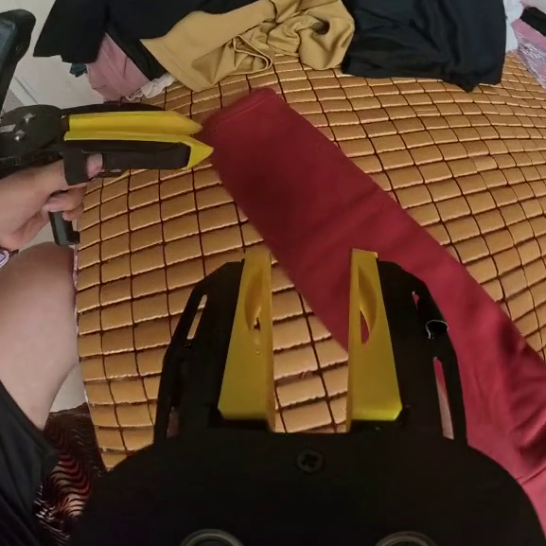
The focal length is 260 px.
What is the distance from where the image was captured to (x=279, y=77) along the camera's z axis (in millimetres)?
275

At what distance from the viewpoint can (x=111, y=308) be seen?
223mm

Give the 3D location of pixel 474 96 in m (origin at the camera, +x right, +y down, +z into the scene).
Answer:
(0.281, -0.250, 0.251)

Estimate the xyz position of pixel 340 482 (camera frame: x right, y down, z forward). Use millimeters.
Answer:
(12, 41, 42)

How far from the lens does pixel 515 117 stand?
0.238 meters

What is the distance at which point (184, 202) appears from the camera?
0.241 meters

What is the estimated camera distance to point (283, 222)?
0.226 meters

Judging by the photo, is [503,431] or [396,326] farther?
[503,431]

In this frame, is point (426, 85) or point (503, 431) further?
point (426, 85)

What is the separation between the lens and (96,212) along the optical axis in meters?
0.251

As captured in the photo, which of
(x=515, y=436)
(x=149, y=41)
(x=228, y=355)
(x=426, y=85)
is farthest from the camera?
(x=426, y=85)

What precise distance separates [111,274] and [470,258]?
34.2cm

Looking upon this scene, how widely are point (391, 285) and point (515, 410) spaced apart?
239 mm

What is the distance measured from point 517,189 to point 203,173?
0.356 meters

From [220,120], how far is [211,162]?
0.192ft

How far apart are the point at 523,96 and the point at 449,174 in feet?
1.006

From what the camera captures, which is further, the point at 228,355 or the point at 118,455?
the point at 118,455

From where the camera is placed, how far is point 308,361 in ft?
0.649

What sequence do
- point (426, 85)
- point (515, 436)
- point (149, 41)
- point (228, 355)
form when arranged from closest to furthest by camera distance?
point (228, 355) < point (515, 436) < point (149, 41) < point (426, 85)

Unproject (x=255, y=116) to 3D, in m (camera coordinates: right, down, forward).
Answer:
(-0.024, -0.170, 0.260)

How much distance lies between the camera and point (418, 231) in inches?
8.43

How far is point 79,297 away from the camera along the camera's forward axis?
0.230m

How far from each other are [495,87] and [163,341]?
56.3 cm
